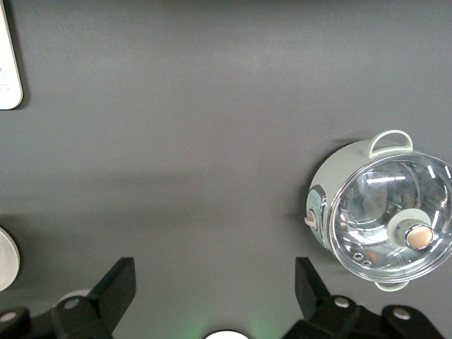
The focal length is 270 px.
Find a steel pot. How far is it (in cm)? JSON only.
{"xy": [381, 211], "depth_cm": 56.7}
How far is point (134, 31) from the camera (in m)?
0.504
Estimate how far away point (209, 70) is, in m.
0.523
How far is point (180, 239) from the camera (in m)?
0.615
